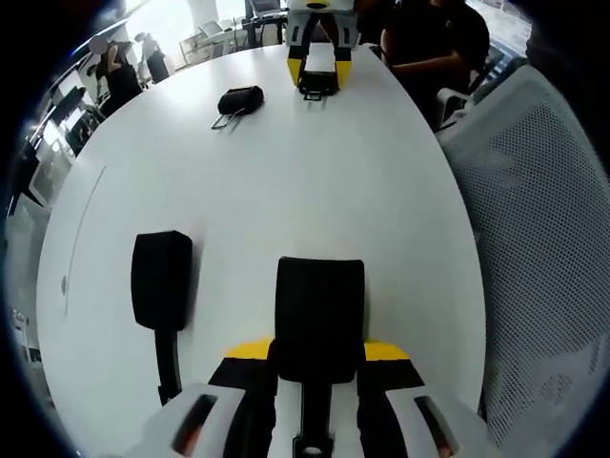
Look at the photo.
Prompt: Depth estimate for point [259, 172], please. Reply in plain English.
Response: Depth: 0.171 meters.

Prompt: Please report the distance between the lens and point [423, 317]. Reply in plain English.
Response: Somewhere near 0.127 meters.

Prompt: How much extra depth does point [316, 122] have over point [396, 298]? Reply in plain English.
Response: About 0.063 meters further away.

Prompt: Please determine how far apart point [423, 317] and point [396, 298] are. Reply in plain English.
Response: About 0.027 meters.

Prompt: Point [202, 323] or point [237, 87]: which one is farther away from the camera? Reply in plain English.
Response: My answer is point [237, 87].

Prompt: What's the camera depth reading for point [203, 219]? Reply in plain English.
Response: It's 0.155 meters away.

